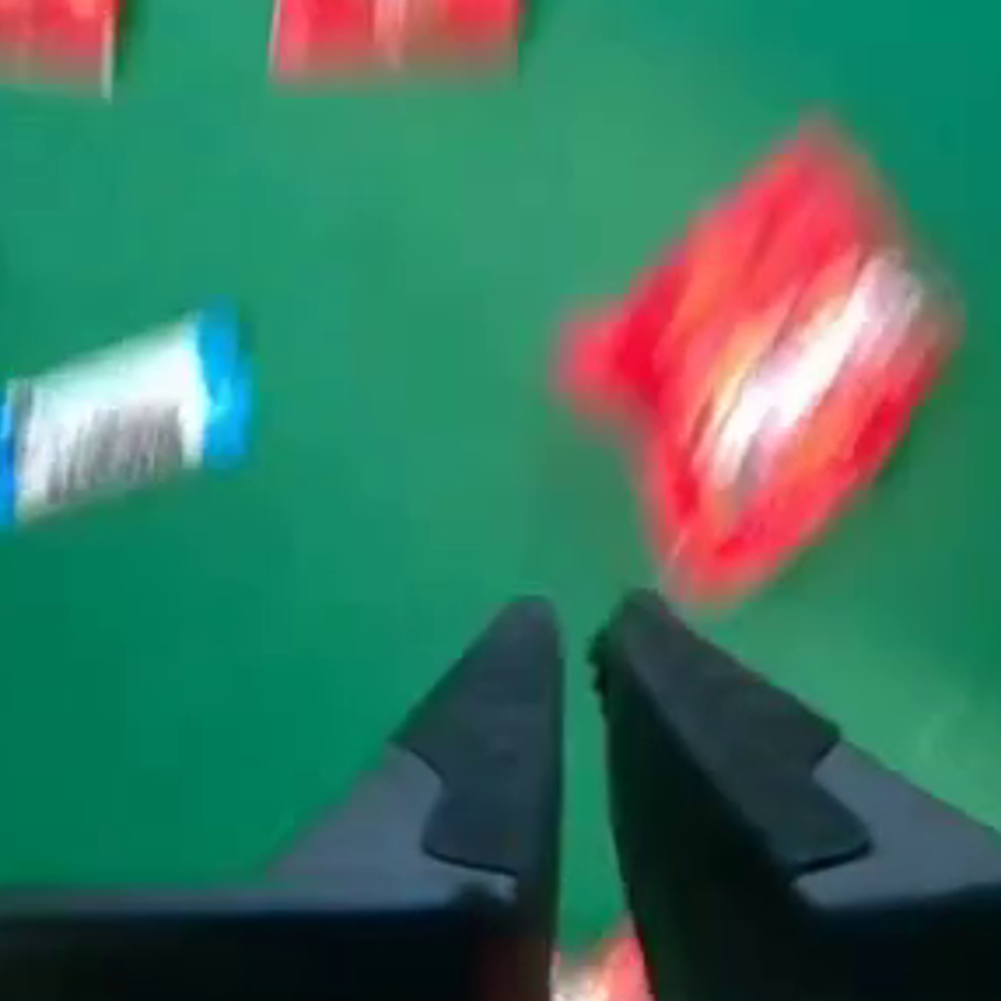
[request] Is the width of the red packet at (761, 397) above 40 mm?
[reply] yes
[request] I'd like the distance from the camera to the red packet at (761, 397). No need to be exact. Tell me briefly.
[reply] From the viewpoint of this photo, the red packet at (761, 397) is 0.24 m away.
